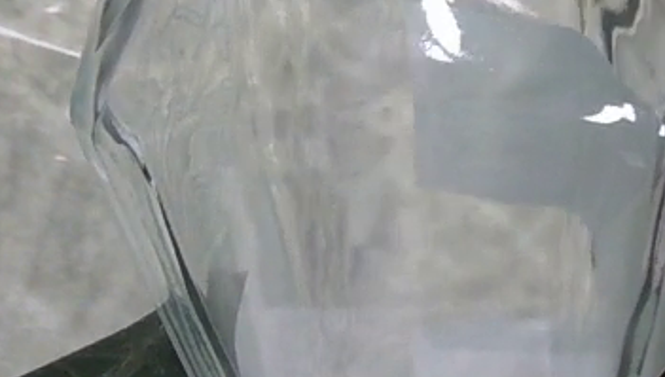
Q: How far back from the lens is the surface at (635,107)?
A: 7.0 centimetres.
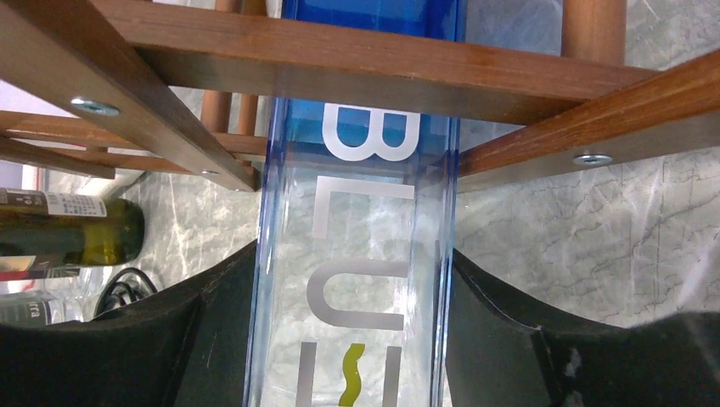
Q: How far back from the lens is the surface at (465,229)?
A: 18.5 centimetres.
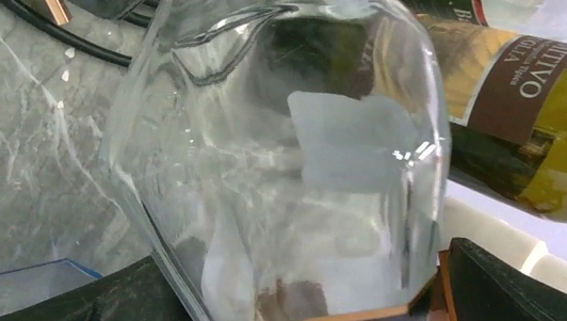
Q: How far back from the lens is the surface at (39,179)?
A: 23.2 centimetres.
